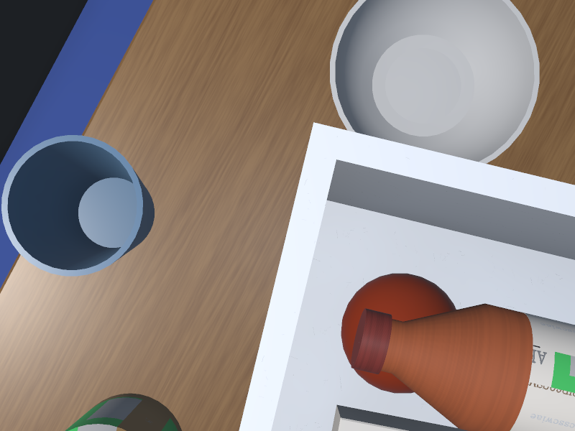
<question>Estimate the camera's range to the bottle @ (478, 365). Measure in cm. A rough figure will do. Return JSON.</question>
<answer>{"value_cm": 36}</answer>
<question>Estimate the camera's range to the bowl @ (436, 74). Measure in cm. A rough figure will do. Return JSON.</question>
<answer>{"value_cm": 48}</answer>
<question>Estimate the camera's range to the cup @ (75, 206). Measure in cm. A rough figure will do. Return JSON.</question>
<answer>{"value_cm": 48}</answer>
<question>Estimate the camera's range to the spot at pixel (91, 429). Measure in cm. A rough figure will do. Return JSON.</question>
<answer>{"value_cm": 39}</answer>
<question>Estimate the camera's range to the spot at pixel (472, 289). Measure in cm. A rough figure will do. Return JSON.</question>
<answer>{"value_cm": 48}</answer>
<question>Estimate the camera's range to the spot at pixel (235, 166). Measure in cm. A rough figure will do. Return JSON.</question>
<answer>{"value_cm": 49}</answer>
